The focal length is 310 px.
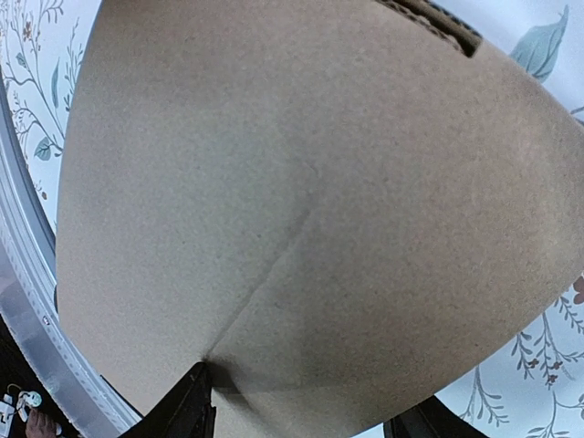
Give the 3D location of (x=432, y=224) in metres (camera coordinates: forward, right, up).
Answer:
(0.047, 0.022, -0.001)

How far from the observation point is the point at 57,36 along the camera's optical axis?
120 millimetres

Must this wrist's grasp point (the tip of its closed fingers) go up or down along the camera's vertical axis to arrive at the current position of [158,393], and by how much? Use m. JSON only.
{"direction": "down", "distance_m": 0.021}

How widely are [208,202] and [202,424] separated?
0.070 metres

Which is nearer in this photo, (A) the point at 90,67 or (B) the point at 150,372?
(A) the point at 90,67

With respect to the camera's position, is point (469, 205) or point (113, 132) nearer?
point (469, 205)

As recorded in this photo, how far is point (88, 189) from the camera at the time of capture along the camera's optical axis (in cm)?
8.7

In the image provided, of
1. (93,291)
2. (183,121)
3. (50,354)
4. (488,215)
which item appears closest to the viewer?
(488,215)

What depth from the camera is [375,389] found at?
6.1 centimetres

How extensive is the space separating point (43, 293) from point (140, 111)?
265 millimetres

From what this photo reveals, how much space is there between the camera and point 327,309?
61mm

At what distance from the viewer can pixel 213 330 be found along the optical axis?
0.079 meters

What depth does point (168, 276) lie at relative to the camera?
0.264ft

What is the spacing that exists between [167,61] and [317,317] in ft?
0.214

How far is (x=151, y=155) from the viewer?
0.071 meters

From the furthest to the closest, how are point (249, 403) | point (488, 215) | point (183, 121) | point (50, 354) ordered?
point (50, 354), point (249, 403), point (183, 121), point (488, 215)

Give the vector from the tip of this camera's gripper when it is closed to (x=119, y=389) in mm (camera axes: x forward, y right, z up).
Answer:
(33, -91, -35)

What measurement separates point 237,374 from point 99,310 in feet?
0.228

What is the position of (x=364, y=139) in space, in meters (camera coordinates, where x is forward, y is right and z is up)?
(0.049, 0.012, 0.013)

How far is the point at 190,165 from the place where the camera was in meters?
0.066

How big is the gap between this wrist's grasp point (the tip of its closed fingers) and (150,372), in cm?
6.0

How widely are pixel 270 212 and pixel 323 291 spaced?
0.062 feet

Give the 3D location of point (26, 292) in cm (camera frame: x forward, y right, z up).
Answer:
(25.0, -29.7, -8.3)

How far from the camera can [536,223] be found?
0.038m

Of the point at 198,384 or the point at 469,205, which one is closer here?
the point at 469,205

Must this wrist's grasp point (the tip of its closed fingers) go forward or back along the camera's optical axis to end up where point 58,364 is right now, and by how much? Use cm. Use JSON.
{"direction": "forward", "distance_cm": 18.8}

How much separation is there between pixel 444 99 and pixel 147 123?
65 millimetres
